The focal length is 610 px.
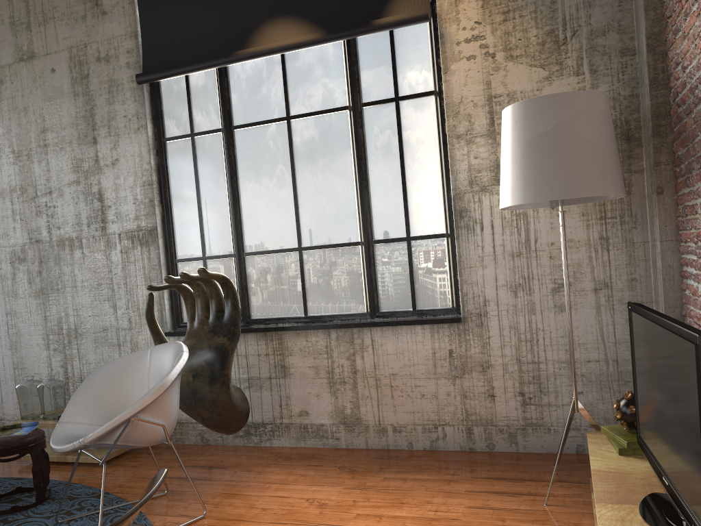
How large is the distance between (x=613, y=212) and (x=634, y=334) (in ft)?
4.76

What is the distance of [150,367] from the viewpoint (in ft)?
12.8

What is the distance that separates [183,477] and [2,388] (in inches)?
105

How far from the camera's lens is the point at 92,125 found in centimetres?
530

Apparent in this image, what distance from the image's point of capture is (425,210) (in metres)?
4.49

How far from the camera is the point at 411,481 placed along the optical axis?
391cm

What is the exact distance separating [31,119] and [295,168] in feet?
8.64

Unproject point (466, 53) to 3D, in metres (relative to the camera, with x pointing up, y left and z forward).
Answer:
(1.59, -0.81, 4.21)

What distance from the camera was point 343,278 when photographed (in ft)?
15.5

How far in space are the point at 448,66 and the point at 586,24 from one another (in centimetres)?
92

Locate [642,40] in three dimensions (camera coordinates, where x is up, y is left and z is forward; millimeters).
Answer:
(1443, -1743, 3621)

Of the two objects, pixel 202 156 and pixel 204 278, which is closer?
pixel 204 278

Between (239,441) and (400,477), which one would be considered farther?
(239,441)

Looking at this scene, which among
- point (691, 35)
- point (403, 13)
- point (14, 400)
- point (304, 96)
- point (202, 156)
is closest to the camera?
point (691, 35)

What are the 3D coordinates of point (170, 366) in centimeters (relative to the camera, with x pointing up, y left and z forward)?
(-52, 111, 373)

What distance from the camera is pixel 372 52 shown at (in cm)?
454

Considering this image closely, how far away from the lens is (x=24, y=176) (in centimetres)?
559

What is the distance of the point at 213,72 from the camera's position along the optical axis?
16.4ft

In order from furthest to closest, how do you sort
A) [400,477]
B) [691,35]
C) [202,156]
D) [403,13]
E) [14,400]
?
[14,400]
[202,156]
[403,13]
[400,477]
[691,35]

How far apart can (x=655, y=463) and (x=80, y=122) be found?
509 centimetres

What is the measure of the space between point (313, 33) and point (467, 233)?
1.89 meters

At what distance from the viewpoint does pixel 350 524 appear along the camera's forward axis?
11.0ft
